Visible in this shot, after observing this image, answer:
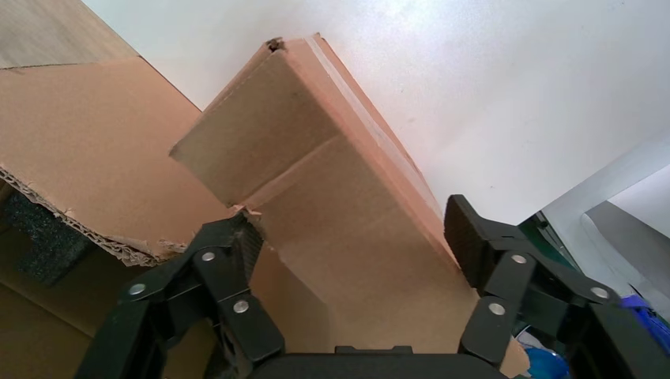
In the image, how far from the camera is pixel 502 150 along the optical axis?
0.397m

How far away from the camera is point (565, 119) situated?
15.03 inches

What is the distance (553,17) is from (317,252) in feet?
1.131

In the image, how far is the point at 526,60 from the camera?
0.347 meters

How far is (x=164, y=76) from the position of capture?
1.102ft

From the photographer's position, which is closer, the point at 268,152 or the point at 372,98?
the point at 268,152

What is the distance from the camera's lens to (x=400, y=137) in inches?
15.04

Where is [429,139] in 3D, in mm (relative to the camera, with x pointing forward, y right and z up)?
(385, 105, 61)

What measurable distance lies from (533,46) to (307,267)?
336 millimetres

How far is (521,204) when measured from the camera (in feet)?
1.433

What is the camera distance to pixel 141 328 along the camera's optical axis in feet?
0.281

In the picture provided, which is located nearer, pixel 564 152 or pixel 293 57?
pixel 293 57

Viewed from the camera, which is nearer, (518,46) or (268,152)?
(268,152)

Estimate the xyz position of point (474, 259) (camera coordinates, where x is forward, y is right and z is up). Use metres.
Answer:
(0.132, 0.054, -0.025)

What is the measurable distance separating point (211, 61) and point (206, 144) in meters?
0.242

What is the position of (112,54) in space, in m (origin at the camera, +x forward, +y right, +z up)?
(0.320, -0.210, 0.131)

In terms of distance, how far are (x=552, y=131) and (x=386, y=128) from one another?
0.645 feet

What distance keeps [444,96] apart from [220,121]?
0.296 m

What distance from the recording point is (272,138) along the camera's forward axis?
12.4cm

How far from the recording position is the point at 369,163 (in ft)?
0.414
